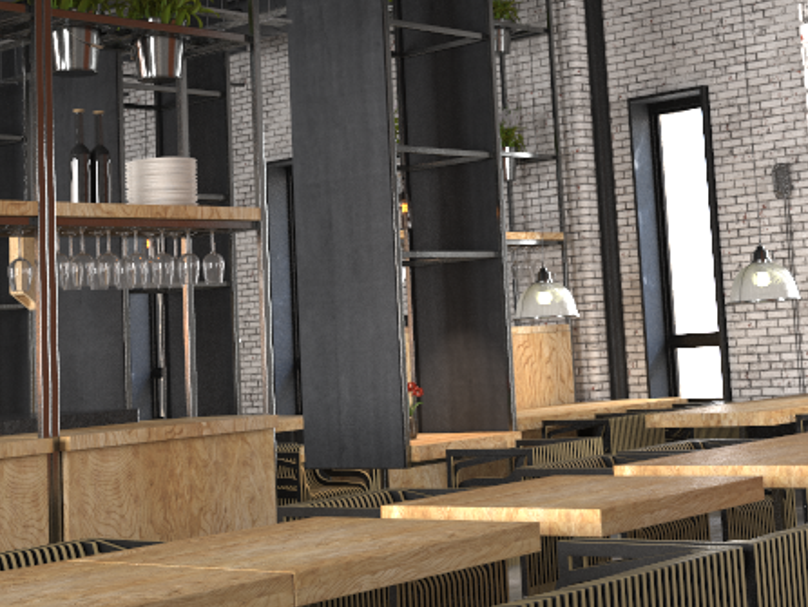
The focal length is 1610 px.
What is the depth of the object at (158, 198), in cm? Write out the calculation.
Edge pixels: (128, 197), (198, 198)
Real span ~ 33.8 cm
Span in the image = sqrt((198 - 128)**2 + (198 - 197)**2) = 70 px
Depth = focal length * real span / span in the image = 1610 * 33.8 / 70 = 777.4 cm
